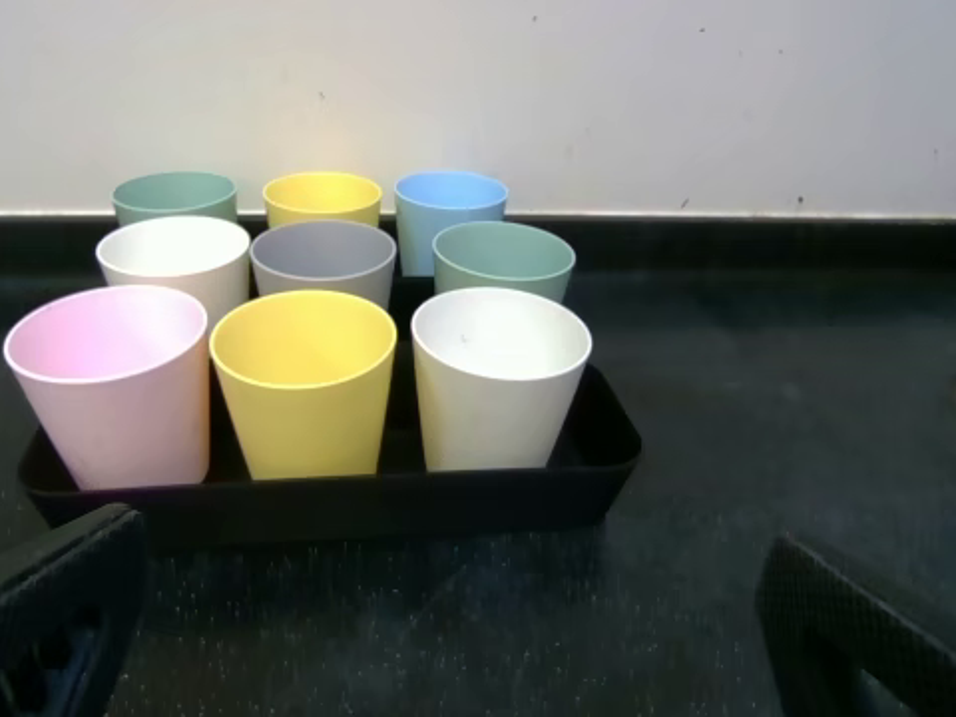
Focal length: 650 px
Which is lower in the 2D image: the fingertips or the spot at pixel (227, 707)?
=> the spot at pixel (227, 707)
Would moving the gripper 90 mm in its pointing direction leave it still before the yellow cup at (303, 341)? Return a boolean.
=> true
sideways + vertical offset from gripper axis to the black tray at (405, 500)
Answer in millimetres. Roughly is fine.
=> left: 16 and down: 97
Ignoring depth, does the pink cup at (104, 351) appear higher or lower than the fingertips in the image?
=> higher
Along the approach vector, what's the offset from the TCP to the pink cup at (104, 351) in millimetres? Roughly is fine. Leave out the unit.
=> 176
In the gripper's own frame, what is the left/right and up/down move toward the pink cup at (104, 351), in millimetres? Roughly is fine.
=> left: 152 and down: 49
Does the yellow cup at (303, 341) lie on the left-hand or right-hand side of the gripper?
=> left
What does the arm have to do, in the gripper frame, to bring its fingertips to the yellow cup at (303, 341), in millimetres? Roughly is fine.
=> left: 66, down: 51 and forward: 195
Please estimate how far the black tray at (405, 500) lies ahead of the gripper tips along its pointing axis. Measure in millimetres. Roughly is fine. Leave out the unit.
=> 141
